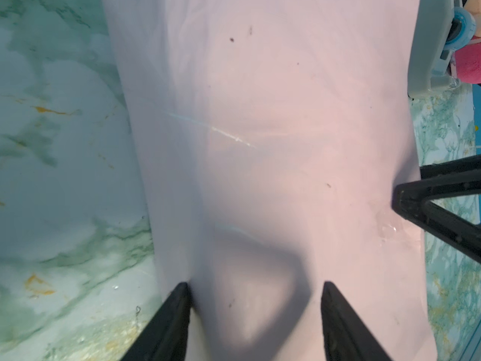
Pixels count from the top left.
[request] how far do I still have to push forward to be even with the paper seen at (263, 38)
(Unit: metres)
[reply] 0.034
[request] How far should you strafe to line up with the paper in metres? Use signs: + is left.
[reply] -0.004
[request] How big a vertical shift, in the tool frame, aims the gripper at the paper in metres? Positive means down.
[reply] -0.081
